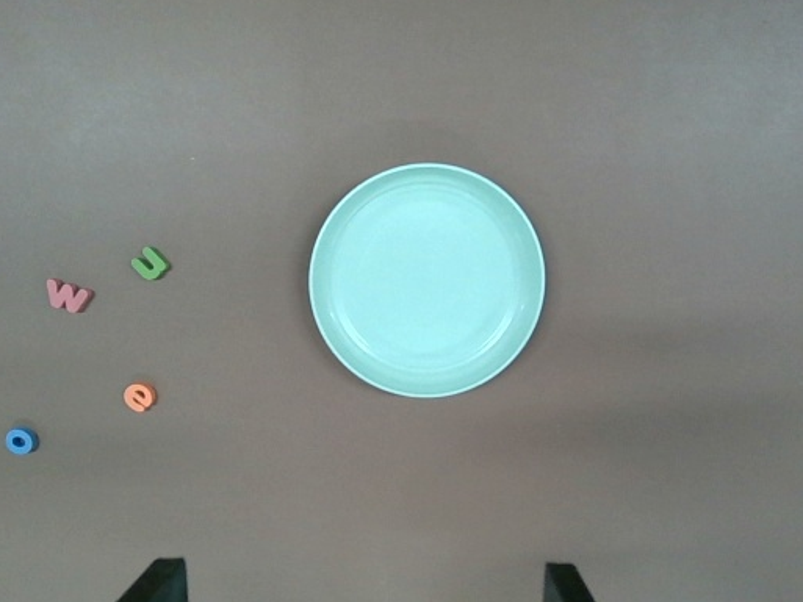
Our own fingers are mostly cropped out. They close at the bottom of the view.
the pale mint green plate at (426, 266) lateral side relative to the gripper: Right.
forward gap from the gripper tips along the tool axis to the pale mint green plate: 37.6 centimeters.
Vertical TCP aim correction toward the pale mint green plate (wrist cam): Up.
